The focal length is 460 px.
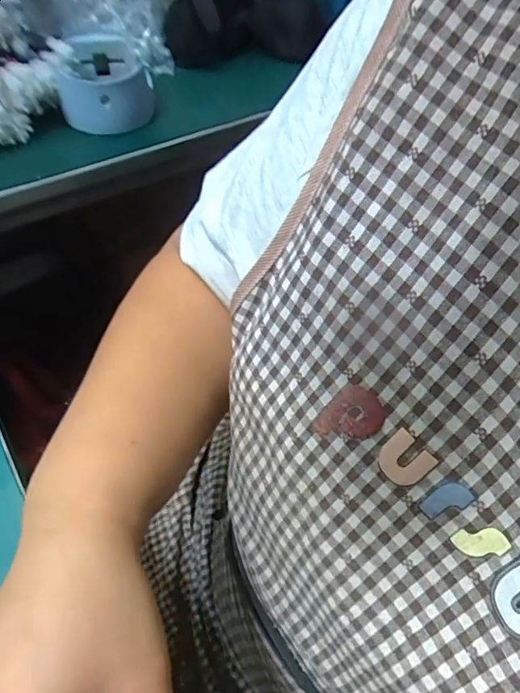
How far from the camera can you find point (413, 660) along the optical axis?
0.609 ft

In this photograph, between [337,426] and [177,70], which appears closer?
[337,426]

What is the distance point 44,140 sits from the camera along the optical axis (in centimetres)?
54.0

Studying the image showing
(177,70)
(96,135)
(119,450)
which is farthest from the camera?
(177,70)

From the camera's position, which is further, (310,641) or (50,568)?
(310,641)

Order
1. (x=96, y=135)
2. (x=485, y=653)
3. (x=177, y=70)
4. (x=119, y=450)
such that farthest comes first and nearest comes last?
(x=177, y=70) → (x=96, y=135) → (x=119, y=450) → (x=485, y=653)

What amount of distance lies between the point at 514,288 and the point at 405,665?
0.507 feet

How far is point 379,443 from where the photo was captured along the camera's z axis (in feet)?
0.633

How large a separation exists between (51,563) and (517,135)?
23.8 centimetres

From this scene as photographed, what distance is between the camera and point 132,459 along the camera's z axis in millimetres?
227

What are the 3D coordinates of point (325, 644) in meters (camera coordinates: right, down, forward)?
(0.033, 0.151, 0.236)

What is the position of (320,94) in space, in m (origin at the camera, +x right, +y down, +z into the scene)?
(0.029, -0.122, 0.224)

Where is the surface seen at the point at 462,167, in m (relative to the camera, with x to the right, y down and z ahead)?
(0.077, -0.068, 0.177)

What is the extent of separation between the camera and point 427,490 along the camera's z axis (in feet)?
0.605

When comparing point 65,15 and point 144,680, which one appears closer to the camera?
point 144,680

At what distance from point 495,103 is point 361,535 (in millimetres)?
177

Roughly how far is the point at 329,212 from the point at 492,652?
6.99 inches

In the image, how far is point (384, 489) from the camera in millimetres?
194

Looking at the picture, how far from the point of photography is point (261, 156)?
26.7 cm

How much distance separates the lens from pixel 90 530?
19.6 centimetres

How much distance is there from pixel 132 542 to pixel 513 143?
0.220 meters

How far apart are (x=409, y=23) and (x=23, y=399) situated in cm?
78.5

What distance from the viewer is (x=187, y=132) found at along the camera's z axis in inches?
21.57
